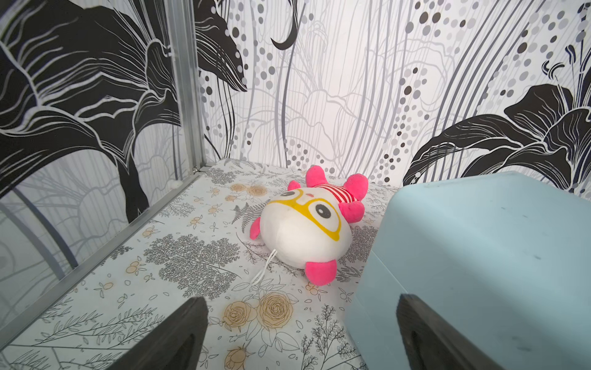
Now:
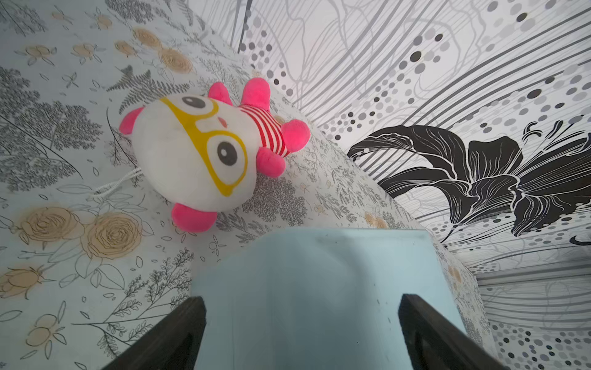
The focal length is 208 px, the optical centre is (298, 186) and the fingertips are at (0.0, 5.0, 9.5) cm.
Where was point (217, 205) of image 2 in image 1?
[333, 252]
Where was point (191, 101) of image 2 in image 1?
[287, 194]
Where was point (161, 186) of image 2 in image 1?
[294, 252]
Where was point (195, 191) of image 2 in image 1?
[316, 245]
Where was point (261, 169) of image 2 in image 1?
[348, 218]
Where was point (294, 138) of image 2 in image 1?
[357, 187]
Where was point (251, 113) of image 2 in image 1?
[320, 186]
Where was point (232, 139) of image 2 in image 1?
[321, 201]
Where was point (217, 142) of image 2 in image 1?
[313, 207]
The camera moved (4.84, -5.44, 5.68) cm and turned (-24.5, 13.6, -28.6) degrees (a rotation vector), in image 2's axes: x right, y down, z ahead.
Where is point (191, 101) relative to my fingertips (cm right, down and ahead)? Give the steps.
Same point in image 1: (287, 194)
Lens distortion: small
With the camera's turn undone = (287, 194) rotated by (24.5, -13.6, 28.6) degrees = (255, 82)
Shift in x = 255 - 191 = 64 px
Pixels from centre = 255 - 298 = -43 px
Depth = (focal length * move right - pixels from centre * move ahead) / shift = (208 * 4.84 - (-43) * 5.68) / 64 = (1006.72 - (-244.24)) / 64 = 1250.96 / 64 = 19.5 cm
Right of the camera: about -10.1 cm
Down from the camera: about -7.4 cm
Offset = (right, down, depth) - fingertips = (-10.1, -7.4, 19.5) - (0.0, 5.0, 9.5) = (-10.1, -12.4, 10.0) cm
Between the fingers? no
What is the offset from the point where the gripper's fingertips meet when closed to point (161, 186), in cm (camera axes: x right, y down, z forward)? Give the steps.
Same point in image 1: (294, 252)
Lens distortion: small
With the camera's turn undone = (294, 252) rotated by (24.5, -13.6, 28.6) degrees = (236, 142)
Shift in x = 236 - 161 = 75 px
Pixels from centre = 236 - 298 = -62 px
Depth = (focal length * move right - pixels from centre * move ahead) / shift = (208 * 4.84 - (-62) * 5.68) / 75 = (1006.72 - (-352.16)) / 75 = 1358.88 / 75 = 18.1 cm
Right of the camera = (x - centre x) * depth / focal length = (161 - 298) * 18.1 / 208 = -11.9 cm
Down from the camera = (y - centre y) * depth / focal length = (186 - 186) * 18.1 / 208 = 0.0 cm
Offset = (right, down, depth) - fingertips = (-11.9, 0.0, 18.1) - (0.0, 5.0, 9.5) = (-11.9, -5.0, 8.6) cm
Between the fingers? no
